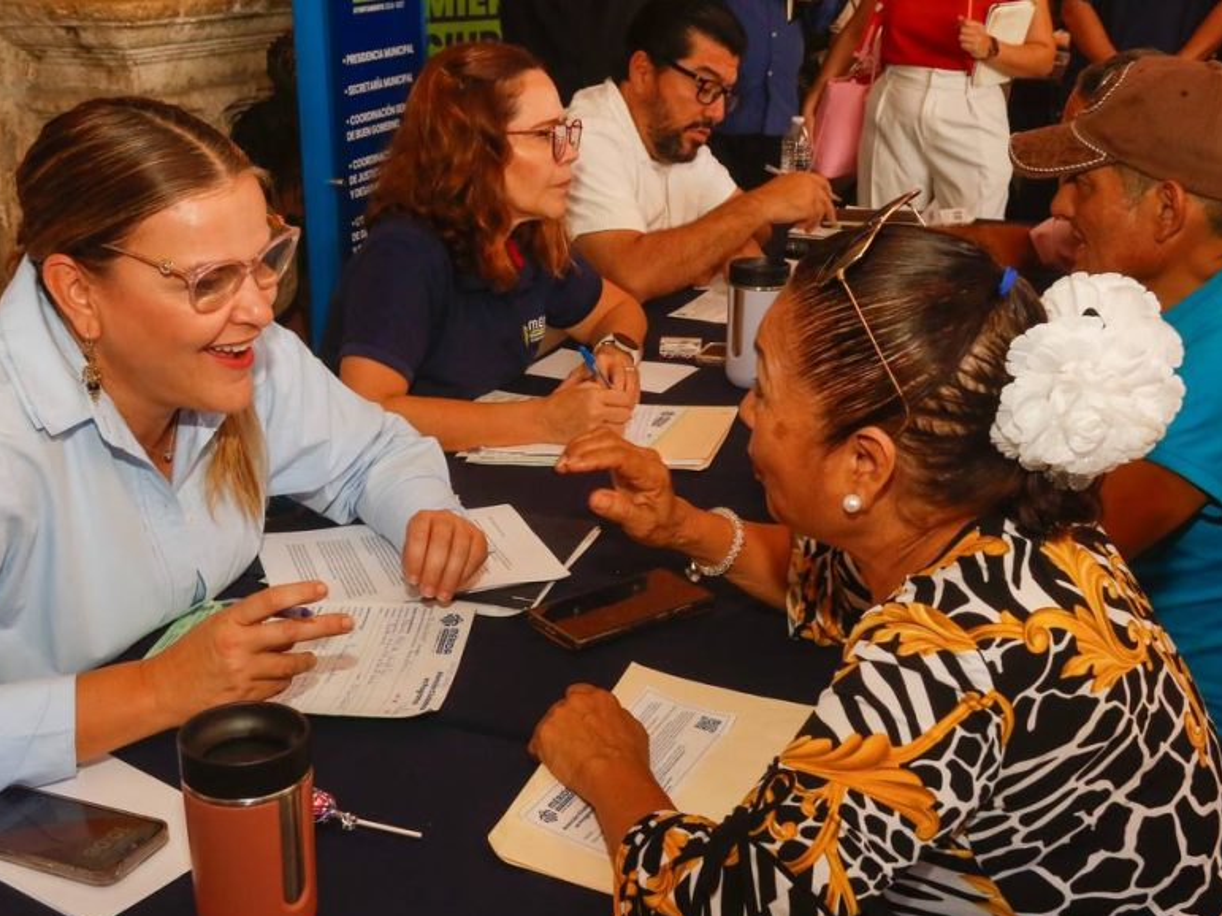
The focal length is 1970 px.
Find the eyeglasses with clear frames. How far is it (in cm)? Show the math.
Pixel: (858, 255)
Edges: (867, 219), (902, 427)
Size in the image = √((902 - 867)² + (427 - 219)²) = 211 px
Actual size ≈ 13.9 cm
Depth = focal length · actual size / size in the image = 1970 · 13.9 / 211 = 129.8 cm
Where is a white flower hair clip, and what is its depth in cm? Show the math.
Pixel: (1089, 381)
Edges: (1042, 471), (1138, 284)
Size in the image = √((1138 - 1042)² + (471 - 284)²) = 210 px
Actual size ≈ 13.2 cm
Depth = focal length · actual size / size in the image = 1970 · 13.2 / 210 = 123.8 cm
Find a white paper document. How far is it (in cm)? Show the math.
Pixel: (368, 660)
Edges: (146, 656), (457, 660)
Size in the image = √((457 - 146)² + (660 - 656)²) = 311 px
Actual size ≈ 24.8 cm
Depth = focal length · actual size / size in the image = 1970 · 24.8 / 311 = 157.1 cm
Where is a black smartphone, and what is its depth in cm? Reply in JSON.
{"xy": [59, 834], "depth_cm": 133.6}
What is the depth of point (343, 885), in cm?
129.9
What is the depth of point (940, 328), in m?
1.273
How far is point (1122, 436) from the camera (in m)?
1.238
